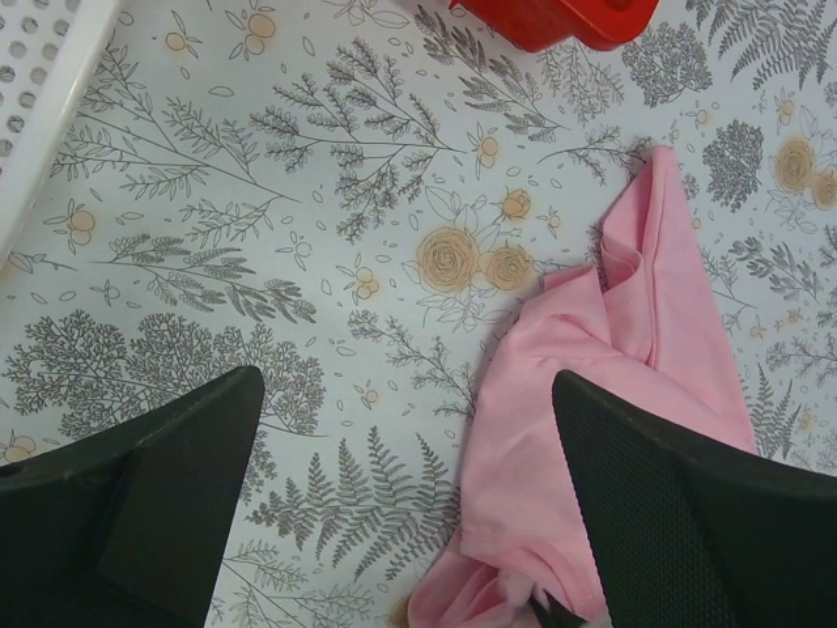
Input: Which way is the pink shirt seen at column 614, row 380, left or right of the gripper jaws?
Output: right
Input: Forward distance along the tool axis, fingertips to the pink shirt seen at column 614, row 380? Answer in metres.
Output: 0.103
